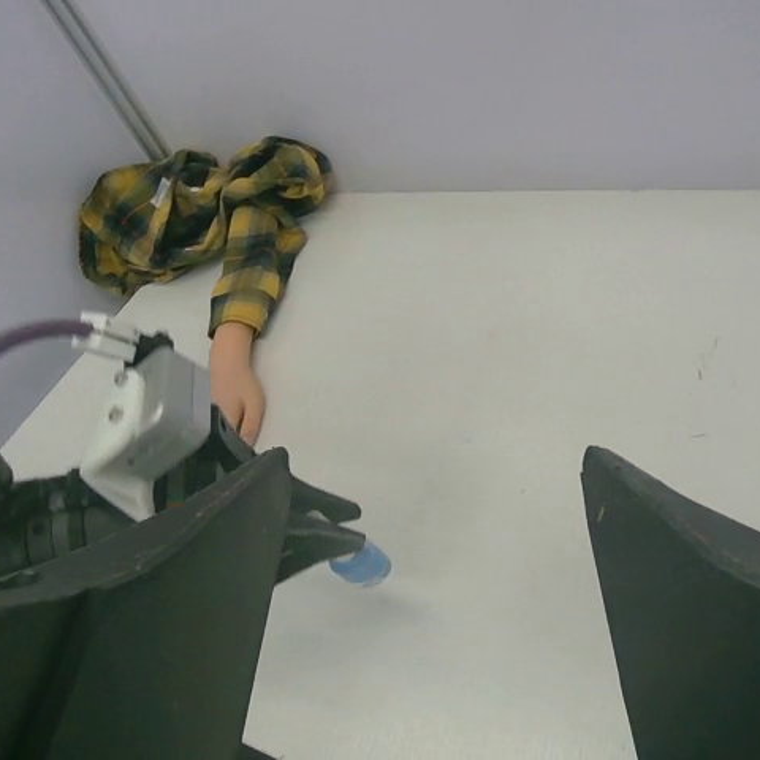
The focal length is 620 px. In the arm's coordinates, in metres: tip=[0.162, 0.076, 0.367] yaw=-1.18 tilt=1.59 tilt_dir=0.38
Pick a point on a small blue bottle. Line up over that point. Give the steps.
Small blue bottle: at (361, 564)
Spot straight below the gripper: (575, 750)
Error right in the picture ≈ -0.112 m
Error up in the picture ≈ 0.090 m
Picture right, in the arm's axes = (cos(yaw), sin(yaw)) = (cos(-1.18), sin(-1.18)) = (0.381, -0.925)
Picture up, in the arm's axes = (-sin(yaw), cos(yaw)) = (0.925, 0.381)
Move = error right · picture right + error up · picture up = -0.112 · (0.381, -0.925) + 0.090 · (0.925, 0.381) = (0.041, 0.138) m
Goal = tip + move = (0.162, 0.076) + (0.041, 0.138) = (0.203, 0.214) m
Length of the move = √(0.041² + 0.138²) = 0.144 m
Lined up before the move (within 0.02 m)? 0.144 ≥ 0.02, so no
